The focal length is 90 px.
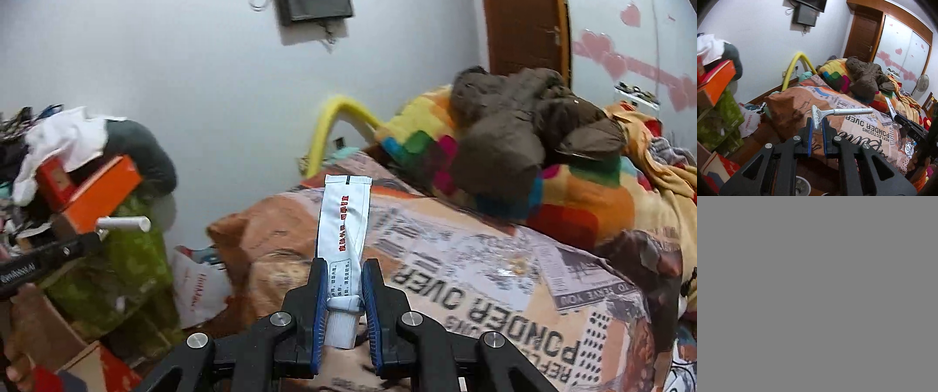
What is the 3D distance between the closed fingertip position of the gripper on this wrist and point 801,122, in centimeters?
29.8

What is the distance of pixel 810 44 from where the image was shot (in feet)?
4.51

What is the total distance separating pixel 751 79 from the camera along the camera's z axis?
82.3cm

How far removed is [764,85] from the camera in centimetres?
103.3

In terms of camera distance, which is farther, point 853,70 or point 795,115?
point 853,70

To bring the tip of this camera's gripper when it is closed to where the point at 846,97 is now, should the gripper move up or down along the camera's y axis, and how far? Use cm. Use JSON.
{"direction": "up", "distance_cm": 3.4}

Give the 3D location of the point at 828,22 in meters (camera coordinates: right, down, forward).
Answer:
(0.217, -1.492, 1.384)

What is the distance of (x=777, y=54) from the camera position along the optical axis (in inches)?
38.37

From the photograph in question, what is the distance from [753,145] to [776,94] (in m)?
0.60

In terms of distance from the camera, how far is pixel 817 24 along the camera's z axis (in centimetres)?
121.1

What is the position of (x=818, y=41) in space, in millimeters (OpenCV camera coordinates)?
(6, -1036, 1485)

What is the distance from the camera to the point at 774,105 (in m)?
0.48

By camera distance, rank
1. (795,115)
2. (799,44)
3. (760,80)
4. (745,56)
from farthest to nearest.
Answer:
1. (799,44)
2. (760,80)
3. (745,56)
4. (795,115)

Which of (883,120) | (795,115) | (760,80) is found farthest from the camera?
(760,80)

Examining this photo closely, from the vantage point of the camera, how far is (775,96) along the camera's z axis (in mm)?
488

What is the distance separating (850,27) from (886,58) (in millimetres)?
1538

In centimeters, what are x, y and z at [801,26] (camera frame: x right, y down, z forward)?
(-22.5, -98.9, 100.2)

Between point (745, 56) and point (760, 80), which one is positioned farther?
point (760, 80)

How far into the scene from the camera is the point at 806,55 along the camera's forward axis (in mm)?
1457

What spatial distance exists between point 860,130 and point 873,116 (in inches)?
7.01

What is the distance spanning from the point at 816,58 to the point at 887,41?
1.80 metres

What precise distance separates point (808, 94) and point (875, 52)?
2.16m

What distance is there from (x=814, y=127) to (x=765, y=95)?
122.1cm

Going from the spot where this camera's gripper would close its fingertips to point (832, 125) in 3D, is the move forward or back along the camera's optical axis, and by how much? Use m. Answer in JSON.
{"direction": "forward", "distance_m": 0.305}

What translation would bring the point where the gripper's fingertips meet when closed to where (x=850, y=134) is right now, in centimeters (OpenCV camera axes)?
(16.2, 14.9, 27.8)

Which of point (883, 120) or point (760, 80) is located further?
point (760, 80)

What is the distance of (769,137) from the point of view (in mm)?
738
